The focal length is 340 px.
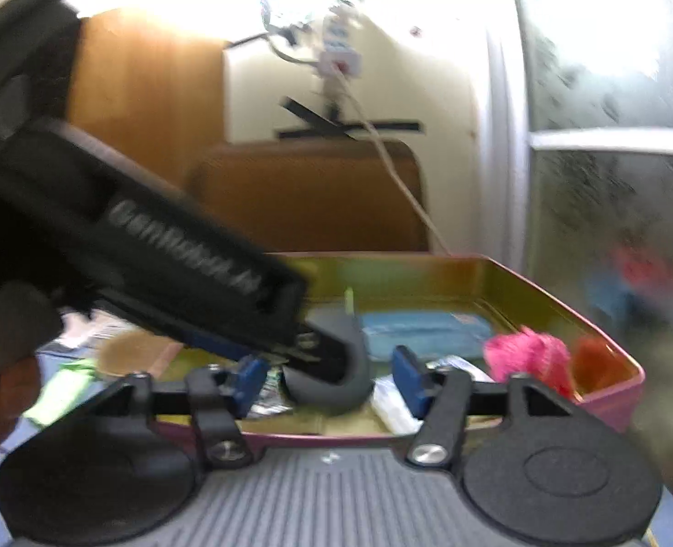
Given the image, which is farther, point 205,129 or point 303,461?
point 205,129

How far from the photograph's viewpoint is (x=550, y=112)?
36.8 centimetres

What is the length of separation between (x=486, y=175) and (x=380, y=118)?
0.194 metres

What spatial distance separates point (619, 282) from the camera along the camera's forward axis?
0.294 meters

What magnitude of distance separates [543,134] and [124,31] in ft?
2.181

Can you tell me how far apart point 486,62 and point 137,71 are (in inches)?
21.92

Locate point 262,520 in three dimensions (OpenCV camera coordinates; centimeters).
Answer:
(-1.1, 3.8, 4.2)

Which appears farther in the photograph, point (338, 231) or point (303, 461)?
point (338, 231)

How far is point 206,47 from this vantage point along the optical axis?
0.413m

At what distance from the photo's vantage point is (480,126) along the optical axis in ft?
1.609

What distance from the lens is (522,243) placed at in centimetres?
47.6

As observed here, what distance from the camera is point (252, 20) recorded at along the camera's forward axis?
413mm

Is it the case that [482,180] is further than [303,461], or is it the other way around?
[482,180]

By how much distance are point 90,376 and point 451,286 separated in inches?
16.45

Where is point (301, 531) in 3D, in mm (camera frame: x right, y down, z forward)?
(-5, 38, 40)

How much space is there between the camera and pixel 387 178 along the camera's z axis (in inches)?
19.40

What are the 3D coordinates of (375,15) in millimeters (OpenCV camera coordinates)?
(66, -423, 446)

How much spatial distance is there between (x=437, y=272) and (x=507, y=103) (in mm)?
312

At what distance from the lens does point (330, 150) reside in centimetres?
47.5

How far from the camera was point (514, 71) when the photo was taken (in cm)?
41.7

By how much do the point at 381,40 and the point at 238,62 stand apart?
0.753 ft
